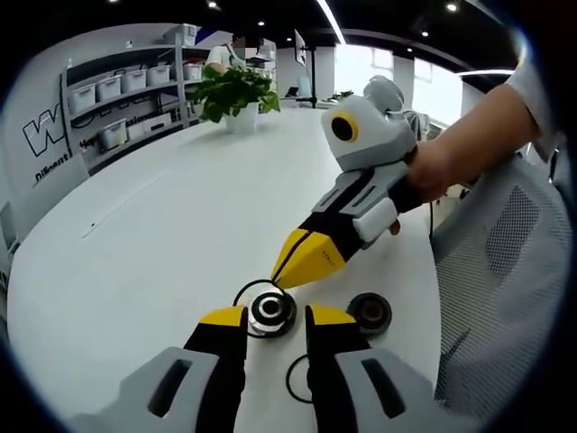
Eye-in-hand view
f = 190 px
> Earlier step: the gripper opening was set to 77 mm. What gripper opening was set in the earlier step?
77 mm
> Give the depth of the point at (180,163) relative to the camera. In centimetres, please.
46.4
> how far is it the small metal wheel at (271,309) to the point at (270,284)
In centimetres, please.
4.1
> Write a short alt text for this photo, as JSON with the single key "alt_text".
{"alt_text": "A wide-angle view of a white table where grippers with yellow tips reach toward small round metal parts."}
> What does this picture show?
A gripper camera looks across a white table with small ring-shaped parts, a black loop, a second yellow-tipped gripper and a potted plant, in a bright room with shelves.
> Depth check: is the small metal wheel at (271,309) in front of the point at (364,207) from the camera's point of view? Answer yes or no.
No
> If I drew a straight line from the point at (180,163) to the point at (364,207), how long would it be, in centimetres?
51.3
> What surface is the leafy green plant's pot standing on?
the white table
